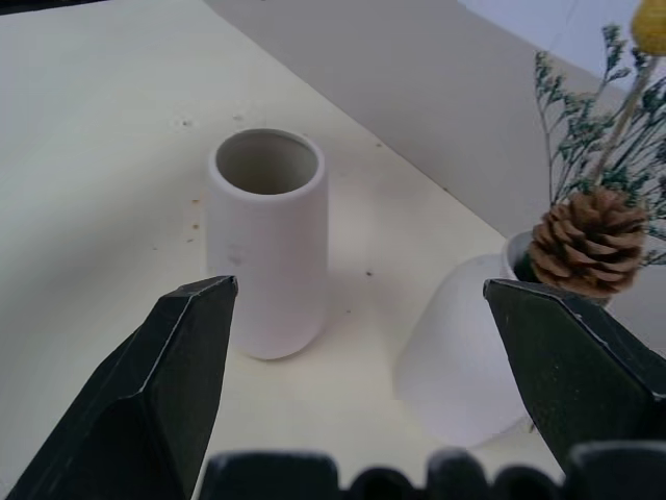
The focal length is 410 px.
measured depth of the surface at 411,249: 14.8 in
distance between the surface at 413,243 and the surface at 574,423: 12.4 in
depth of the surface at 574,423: 2.8 in
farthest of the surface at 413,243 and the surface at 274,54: the surface at 274,54
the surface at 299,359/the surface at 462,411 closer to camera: the surface at 462,411
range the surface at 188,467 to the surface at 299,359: 8.8 in
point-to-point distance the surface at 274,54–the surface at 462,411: 20.2 in
